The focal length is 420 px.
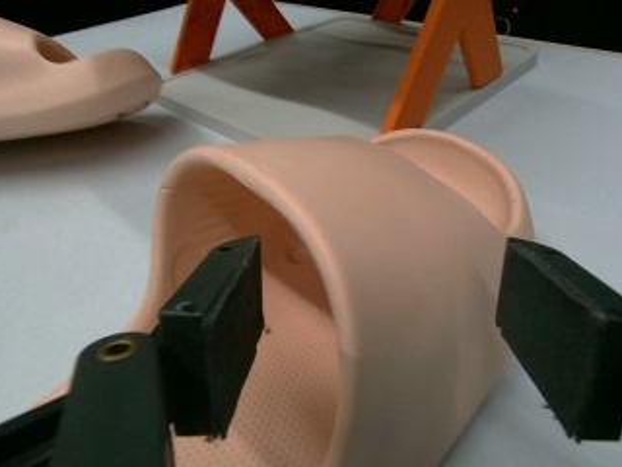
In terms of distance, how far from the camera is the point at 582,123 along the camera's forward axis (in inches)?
10.57

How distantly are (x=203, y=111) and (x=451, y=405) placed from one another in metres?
0.271

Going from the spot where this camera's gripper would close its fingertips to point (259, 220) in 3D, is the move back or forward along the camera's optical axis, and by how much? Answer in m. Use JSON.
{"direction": "forward", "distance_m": 0.041}

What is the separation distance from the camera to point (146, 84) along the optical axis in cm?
27.8

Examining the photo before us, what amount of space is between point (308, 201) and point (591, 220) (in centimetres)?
17.0

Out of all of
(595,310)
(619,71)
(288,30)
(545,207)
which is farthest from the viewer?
(288,30)

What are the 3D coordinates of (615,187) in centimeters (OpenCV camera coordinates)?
(16.3, -2.4, 21.4)

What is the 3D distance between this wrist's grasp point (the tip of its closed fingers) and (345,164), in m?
0.027

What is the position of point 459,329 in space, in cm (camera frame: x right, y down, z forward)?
(3.6, 2.4, 10.1)

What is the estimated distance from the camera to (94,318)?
0.185m

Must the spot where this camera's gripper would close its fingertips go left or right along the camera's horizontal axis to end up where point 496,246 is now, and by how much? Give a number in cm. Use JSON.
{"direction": "right", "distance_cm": 3.7}

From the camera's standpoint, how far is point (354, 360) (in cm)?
8.4

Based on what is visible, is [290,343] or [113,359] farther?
[290,343]

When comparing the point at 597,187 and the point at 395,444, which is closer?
the point at 395,444

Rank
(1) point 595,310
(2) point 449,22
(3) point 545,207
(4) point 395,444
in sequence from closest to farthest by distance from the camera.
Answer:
(1) point 595,310 < (4) point 395,444 < (3) point 545,207 < (2) point 449,22

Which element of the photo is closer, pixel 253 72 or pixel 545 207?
pixel 545 207

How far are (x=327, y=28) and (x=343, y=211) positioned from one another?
16.48 inches

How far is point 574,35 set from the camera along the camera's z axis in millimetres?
1397

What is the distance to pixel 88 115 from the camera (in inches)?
10.48

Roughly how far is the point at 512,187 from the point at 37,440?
161 millimetres

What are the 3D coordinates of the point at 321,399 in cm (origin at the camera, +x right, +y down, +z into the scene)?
(0.4, 5.5, 14.1)

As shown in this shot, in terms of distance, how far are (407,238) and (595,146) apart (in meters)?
0.211

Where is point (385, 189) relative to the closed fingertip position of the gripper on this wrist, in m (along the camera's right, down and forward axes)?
(0.004, -0.019, 0.004)

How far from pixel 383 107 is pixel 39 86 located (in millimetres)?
210

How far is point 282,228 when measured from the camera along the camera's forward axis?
158 mm

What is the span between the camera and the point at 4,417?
0.153 metres

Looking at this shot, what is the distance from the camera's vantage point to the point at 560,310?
72mm
